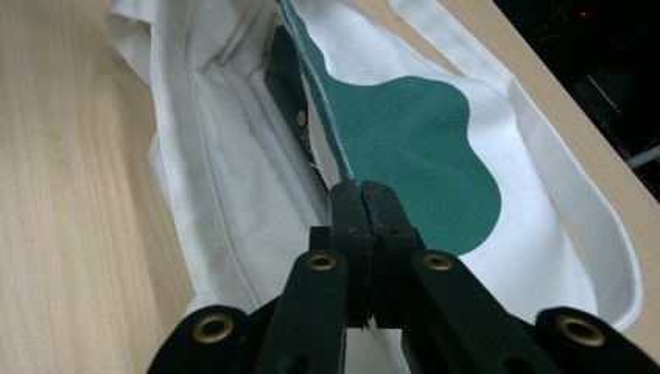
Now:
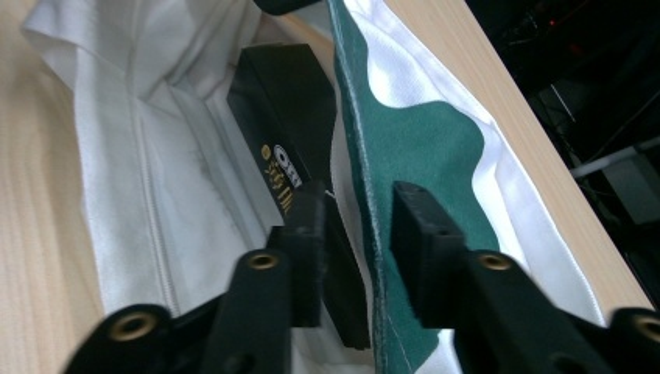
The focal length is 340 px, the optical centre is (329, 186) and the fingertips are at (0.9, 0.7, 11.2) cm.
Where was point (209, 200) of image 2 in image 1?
[256, 154]
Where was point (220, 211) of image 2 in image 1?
[266, 164]
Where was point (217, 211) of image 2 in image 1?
[263, 164]
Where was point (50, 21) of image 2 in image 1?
[131, 4]
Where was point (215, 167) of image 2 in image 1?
[260, 130]
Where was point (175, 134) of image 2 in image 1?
[227, 100]
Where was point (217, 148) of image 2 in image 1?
[260, 116]
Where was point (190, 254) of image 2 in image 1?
[241, 202]
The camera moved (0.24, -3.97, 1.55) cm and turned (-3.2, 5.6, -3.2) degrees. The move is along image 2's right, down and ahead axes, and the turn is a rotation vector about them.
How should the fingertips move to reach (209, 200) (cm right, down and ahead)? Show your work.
Same point in image 1: (256, 154)
Lens distortion: small
With the camera's turn undone = (256, 154) rotated by (3.2, -5.6, 3.2) degrees = (222, 128)
Parallax in y = 128 - 200 = -72 px
Pixels from centre = 128 - 186 = -58 px
Depth = (focal length * move down - pixels from centre * move ahead) / parallax = (340 * (-3.97) - (-58) * 1.55) / (-72) = (-1349.8 - (-89.9)) / (-72) = -1259.9 / (-72) = 17.5 cm
Right of the camera = (x - centre x) * depth / focal length = (209 - 329) * 17.5 / 340 = -6.2 cm
Down from the camera = (y - centre y) * depth / focal length = (200 - 186) * 17.5 / 340 = 0.7 cm
Offset = (right, down, depth) - fingertips = (-6.2, 0.7, 17.5) - (0.9, 0.7, 11.2) = (-7.1, 0.0, 6.3) cm
Between the fingers? no
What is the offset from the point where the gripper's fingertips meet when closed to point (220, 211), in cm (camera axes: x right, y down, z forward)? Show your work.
Same point in image 1: (266, 164)
Lens distortion: small
With the camera's turn undone = (266, 164) rotated by (3.2, -5.6, 3.2) degrees = (232, 140)
Parallax in y = 140 - 211 = -71 px
Pixels from centre = 140 - 186 = -46 px
Depth = (focal length * move down - pixels from centre * move ahead) / parallax = (340 * (-3.97) - (-46) * 1.55) / (-71) = (-1349.8 - (-71.3)) / (-71) = -1278.5 / (-71) = 18.0 cm
Right of the camera = (x - centre x) * depth / focal length = (220 - 329) * 18.0 / 340 = -5.8 cm
Down from the camera = (y - centre y) * depth / focal length = (211 - 186) * 18.0 / 340 = 1.3 cm
Offset = (right, down, depth) - fingertips = (-5.8, 1.3, 18.0) - (0.9, 0.7, 11.2) = (-6.7, 0.6, 6.8) cm
Between the fingers? no
